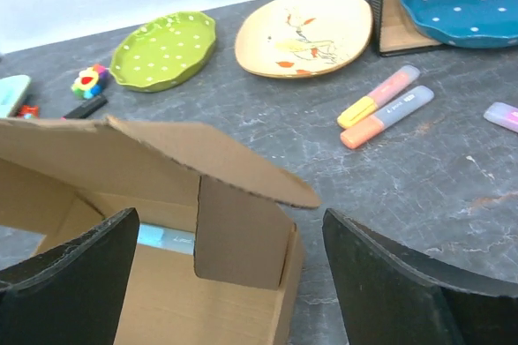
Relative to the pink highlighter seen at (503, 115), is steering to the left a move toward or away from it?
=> away from
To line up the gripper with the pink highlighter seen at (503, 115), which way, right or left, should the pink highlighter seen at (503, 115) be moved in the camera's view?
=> left
